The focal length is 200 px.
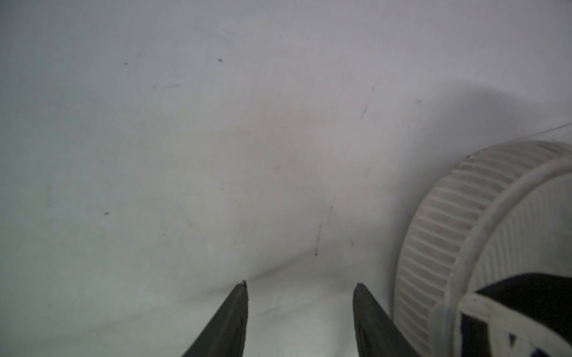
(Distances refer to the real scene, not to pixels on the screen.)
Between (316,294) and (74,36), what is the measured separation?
0.175 m

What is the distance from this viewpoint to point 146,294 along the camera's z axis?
0.329ft

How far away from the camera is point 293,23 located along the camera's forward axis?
0.109 metres

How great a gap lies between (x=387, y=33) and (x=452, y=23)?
3.9 cm

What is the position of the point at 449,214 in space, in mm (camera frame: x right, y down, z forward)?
(68, 15, 88)

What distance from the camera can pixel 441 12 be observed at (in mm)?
114

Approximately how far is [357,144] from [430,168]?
0.142ft

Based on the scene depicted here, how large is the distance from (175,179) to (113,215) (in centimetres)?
3.4

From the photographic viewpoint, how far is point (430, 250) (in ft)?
0.289

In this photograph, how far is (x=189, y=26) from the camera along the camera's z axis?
0.106 m

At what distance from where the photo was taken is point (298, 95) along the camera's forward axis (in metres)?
0.108

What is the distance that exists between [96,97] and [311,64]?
0.366ft

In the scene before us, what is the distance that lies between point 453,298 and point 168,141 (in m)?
0.143

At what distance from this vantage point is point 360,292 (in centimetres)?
7.8

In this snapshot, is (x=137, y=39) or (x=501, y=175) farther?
(x=137, y=39)

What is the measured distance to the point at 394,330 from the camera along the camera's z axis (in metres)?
0.061

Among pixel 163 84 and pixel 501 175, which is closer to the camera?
pixel 501 175

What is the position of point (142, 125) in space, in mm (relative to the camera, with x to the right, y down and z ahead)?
(-77, -25, 102)

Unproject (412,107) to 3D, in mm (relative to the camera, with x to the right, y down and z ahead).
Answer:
(66, -37, 112)

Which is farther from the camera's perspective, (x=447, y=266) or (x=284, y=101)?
(x=284, y=101)

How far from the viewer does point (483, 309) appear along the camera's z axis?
0.073 m
